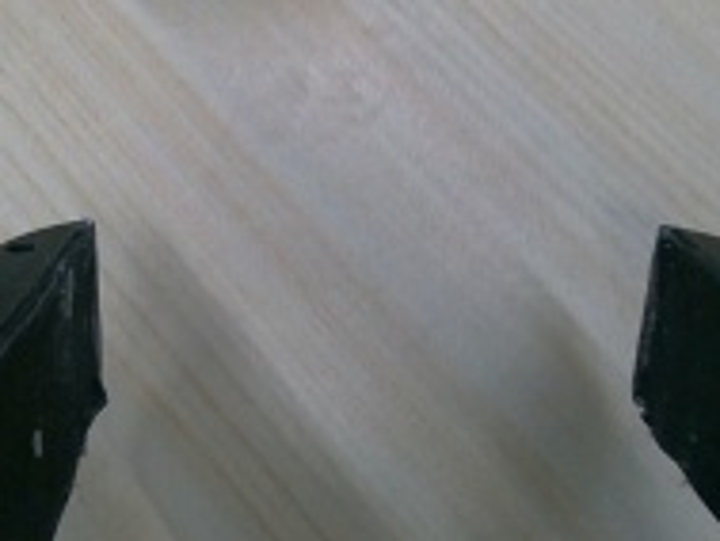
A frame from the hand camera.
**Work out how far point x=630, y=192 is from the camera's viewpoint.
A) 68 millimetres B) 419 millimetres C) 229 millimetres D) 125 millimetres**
D

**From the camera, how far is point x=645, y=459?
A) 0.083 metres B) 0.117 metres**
B

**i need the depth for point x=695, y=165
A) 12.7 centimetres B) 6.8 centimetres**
A

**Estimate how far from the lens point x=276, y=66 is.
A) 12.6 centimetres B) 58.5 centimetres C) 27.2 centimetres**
A

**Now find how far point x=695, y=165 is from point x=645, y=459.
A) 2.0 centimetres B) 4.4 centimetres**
B

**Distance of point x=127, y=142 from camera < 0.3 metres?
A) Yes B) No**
A

